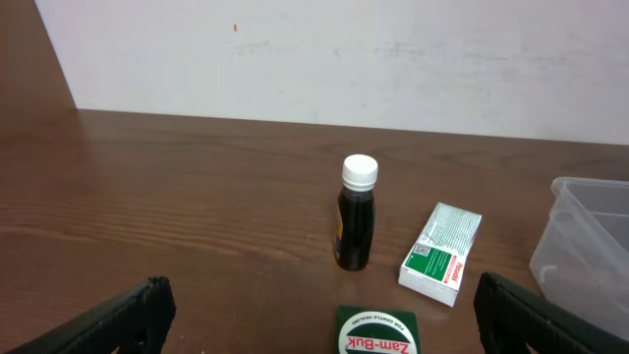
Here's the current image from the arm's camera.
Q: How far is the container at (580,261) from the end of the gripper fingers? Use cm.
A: 26.3 cm away.
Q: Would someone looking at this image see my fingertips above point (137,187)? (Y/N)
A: N.
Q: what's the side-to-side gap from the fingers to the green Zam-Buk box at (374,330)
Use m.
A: Around 0.044 m right.
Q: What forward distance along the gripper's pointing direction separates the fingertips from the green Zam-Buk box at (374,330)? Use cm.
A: 9.1 cm forward.
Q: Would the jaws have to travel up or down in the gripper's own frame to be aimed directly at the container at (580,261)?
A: For pointing at the container at (580,261), the required vertical shift in the gripper frame is down.
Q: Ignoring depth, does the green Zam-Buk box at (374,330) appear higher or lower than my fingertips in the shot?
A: The green Zam-Buk box at (374,330) is lower in the shot.
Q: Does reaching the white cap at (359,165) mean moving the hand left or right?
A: Confirmed: right.
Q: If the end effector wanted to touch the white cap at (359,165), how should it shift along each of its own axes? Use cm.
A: It's 3.6 cm right, 3.6 cm down and 17.3 cm forward in the gripper's frame.
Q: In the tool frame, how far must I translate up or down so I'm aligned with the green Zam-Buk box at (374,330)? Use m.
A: Move the gripper 0.133 m down.
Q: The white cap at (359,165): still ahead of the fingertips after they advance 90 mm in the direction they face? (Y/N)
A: Y
